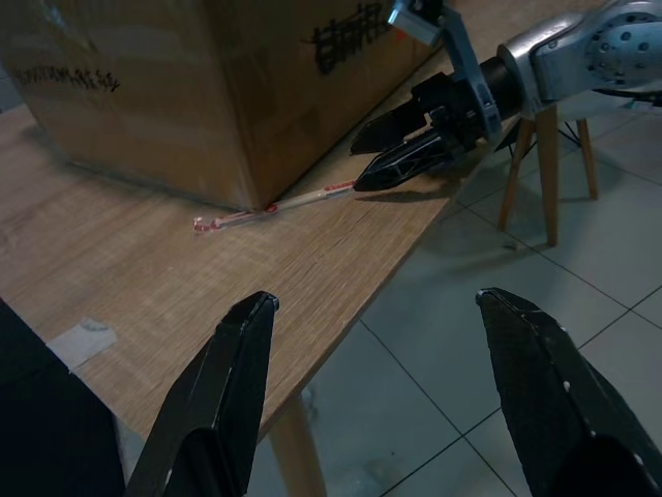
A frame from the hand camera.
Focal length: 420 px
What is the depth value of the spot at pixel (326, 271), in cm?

The spot at pixel (326, 271) sits about 26.9 cm away.

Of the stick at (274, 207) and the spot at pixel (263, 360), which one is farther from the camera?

Farther: the stick at (274, 207)

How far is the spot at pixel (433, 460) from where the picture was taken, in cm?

Maybe 77.4 cm.

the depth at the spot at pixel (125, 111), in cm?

It's 31.9 cm away.

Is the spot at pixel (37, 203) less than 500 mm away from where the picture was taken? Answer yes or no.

yes

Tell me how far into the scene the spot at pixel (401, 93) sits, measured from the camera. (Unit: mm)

That's 461 mm.

